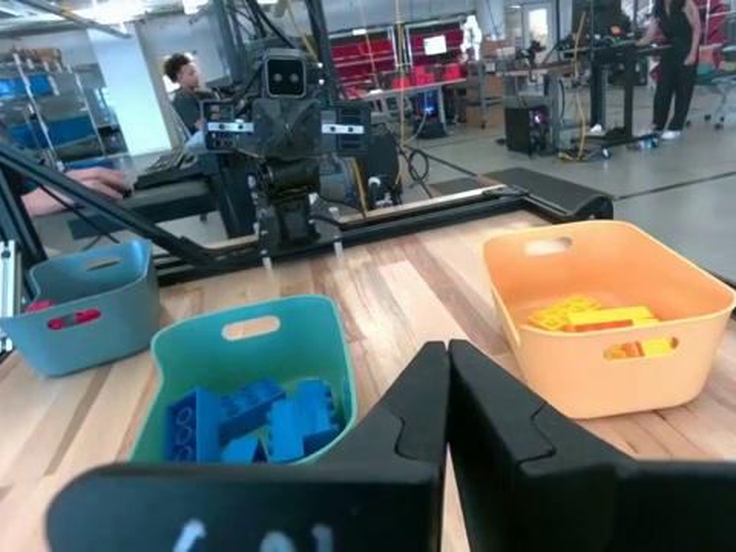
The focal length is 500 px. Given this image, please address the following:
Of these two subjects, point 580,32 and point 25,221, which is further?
point 580,32

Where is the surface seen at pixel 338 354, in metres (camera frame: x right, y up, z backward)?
(-0.024, -0.065, -0.409)

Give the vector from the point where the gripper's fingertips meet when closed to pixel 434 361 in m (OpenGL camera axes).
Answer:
(-0.005, 0.003, 0.016)

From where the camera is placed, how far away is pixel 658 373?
309 mm

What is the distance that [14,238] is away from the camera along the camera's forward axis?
0.676 metres

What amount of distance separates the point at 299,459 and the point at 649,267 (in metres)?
0.327

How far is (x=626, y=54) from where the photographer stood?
4296 millimetres

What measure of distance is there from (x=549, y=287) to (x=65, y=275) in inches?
23.72

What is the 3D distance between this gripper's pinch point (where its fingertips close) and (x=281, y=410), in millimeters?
268

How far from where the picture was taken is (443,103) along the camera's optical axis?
4.920 m

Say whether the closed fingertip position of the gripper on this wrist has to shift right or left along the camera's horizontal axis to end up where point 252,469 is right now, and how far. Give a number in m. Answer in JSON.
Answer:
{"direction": "left", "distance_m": 0.026}

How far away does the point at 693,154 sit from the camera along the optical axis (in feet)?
13.748

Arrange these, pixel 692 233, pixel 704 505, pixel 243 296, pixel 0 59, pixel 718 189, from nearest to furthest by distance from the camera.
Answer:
pixel 704 505
pixel 243 296
pixel 692 233
pixel 718 189
pixel 0 59

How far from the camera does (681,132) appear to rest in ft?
15.880

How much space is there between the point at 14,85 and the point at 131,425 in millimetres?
4831

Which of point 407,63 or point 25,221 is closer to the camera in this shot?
point 25,221

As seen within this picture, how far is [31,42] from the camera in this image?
13.717 ft

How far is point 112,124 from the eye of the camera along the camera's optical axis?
4454 mm

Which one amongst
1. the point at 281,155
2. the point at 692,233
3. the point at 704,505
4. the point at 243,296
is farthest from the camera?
the point at 692,233

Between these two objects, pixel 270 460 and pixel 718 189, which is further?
pixel 718 189

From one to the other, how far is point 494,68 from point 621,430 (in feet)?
16.239

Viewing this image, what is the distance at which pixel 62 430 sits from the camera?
443mm

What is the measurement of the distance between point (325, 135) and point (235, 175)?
0.598 metres

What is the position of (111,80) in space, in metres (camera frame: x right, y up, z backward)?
(-2.101, 1.605, -4.184)

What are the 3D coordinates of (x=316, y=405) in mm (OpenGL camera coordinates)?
(-36, -92, -355)

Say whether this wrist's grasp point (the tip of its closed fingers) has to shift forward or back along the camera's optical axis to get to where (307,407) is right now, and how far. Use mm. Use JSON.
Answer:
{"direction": "forward", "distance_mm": 246}

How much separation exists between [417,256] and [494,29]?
464.8cm
